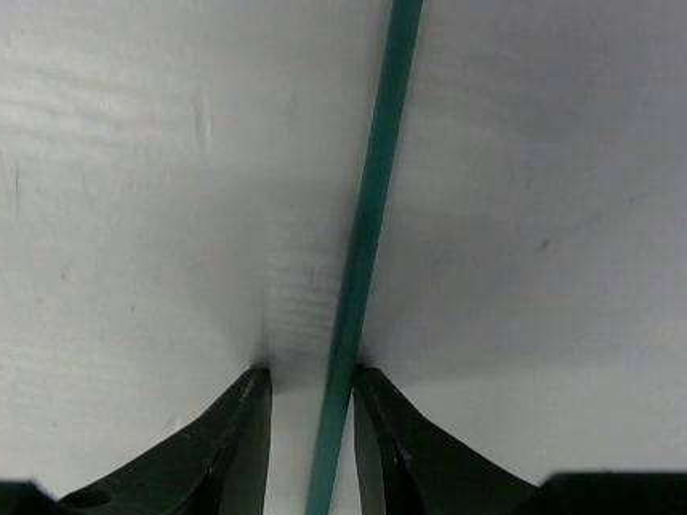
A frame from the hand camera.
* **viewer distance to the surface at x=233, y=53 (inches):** 4.0
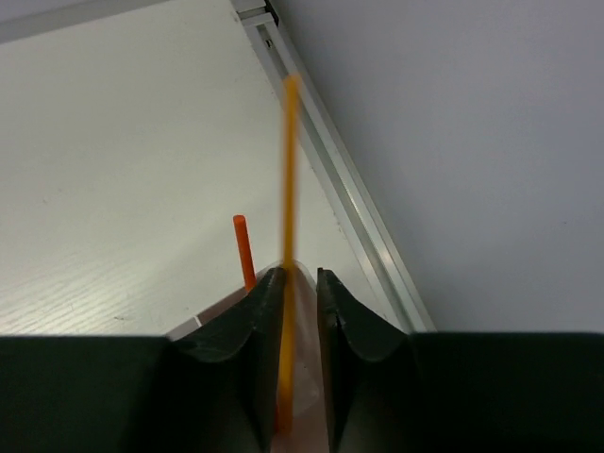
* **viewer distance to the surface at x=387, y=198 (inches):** 12.7
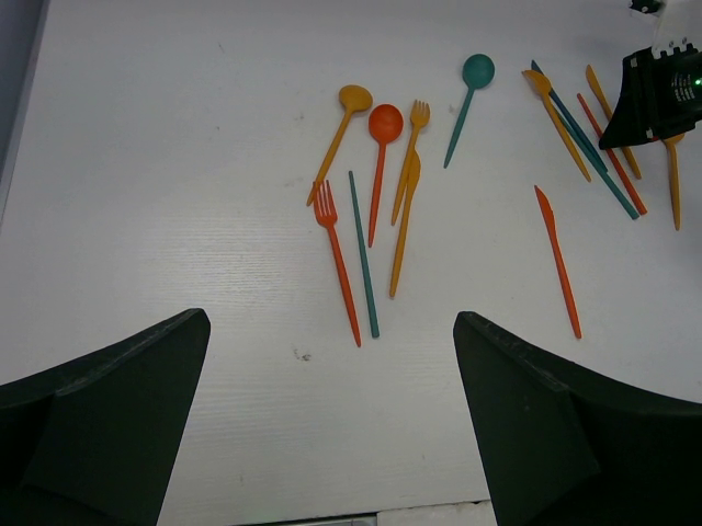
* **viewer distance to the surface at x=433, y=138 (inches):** 20.2
